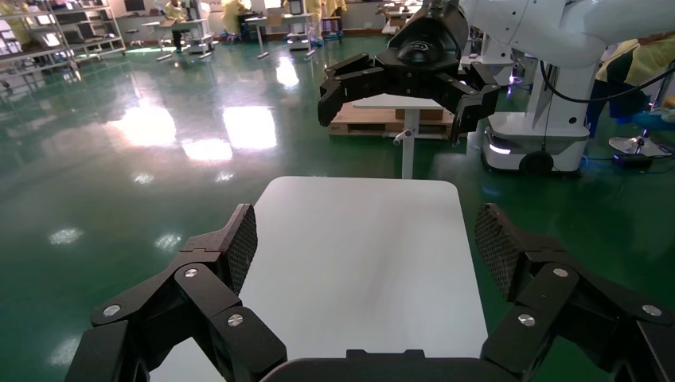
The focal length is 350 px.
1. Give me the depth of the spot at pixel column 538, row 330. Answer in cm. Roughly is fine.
8 cm
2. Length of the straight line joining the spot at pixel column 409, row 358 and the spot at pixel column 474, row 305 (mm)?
690 mm
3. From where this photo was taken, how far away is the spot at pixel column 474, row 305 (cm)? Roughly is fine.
69 cm
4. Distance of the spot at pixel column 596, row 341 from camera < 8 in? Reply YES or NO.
YES
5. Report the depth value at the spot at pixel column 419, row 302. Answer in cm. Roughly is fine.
69 cm
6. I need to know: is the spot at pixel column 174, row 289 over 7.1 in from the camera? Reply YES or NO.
NO
